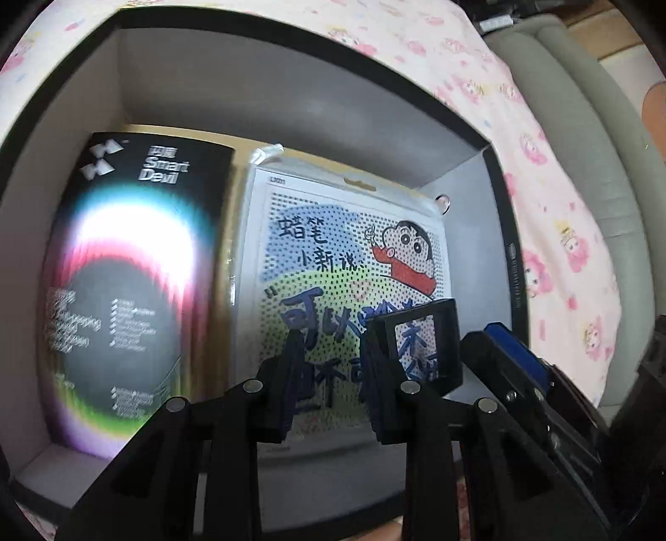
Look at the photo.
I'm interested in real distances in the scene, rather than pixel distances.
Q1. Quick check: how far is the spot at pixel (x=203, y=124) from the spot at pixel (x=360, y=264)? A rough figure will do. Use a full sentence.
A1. A straight line from the spot at pixel (x=203, y=124) to the spot at pixel (x=360, y=264) would be 17 cm long.

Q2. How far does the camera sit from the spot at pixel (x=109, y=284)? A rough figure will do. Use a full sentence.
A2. The camera sees the spot at pixel (x=109, y=284) at a depth of 10 cm.

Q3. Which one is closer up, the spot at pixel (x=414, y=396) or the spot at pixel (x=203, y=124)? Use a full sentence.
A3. From the camera's viewpoint, the closer of the spot at pixel (x=414, y=396) and the spot at pixel (x=203, y=124) is the spot at pixel (x=414, y=396).

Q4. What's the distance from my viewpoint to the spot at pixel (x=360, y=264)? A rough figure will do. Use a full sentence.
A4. From the look of it, the spot at pixel (x=360, y=264) is 17 cm from the camera.

